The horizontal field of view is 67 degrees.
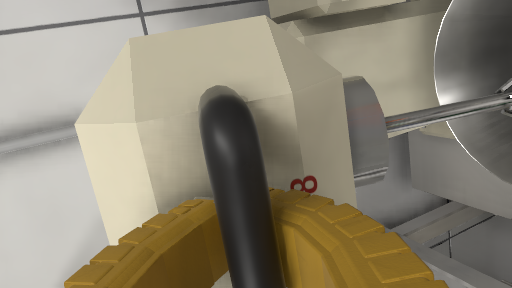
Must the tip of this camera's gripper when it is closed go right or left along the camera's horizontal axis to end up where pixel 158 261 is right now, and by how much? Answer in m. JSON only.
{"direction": "left", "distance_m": 0.020}

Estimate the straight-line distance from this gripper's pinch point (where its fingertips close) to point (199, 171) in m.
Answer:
0.03

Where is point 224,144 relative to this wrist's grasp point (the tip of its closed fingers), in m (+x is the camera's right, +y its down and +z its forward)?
(0.001, -0.033, -0.052)

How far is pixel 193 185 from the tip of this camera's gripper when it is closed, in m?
0.02

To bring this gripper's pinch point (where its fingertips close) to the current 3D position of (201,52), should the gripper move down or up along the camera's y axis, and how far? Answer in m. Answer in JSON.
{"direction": "up", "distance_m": 0.075}

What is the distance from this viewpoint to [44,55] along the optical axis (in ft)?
1.70

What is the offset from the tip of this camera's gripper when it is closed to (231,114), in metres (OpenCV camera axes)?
(0.002, -0.042, -0.049)

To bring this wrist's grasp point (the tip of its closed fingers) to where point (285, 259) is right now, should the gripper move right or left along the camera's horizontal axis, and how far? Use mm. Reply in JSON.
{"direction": "right", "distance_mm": 20}

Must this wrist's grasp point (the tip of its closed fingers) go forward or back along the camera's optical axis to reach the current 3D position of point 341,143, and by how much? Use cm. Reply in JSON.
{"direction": "forward", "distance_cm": 3.8}

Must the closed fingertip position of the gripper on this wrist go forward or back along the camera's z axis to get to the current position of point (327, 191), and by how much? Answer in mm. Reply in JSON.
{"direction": "forward", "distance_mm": 27}

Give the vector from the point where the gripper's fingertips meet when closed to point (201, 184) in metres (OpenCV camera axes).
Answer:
(-0.014, -0.016, 0.003)

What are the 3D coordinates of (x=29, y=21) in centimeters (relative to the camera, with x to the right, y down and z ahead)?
(-29.3, -15.8, 50.4)

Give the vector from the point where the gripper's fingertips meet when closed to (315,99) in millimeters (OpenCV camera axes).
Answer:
(37, -54, 15)

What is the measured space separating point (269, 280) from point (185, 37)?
11.7 centimetres

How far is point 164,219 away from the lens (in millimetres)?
141

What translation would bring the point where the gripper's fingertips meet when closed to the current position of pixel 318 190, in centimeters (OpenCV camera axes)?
(3.9, -1.1, 1.9)

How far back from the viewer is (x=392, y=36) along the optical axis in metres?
0.51

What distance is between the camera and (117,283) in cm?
10.8

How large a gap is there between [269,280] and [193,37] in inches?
4.56

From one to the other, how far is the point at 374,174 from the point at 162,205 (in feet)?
0.48
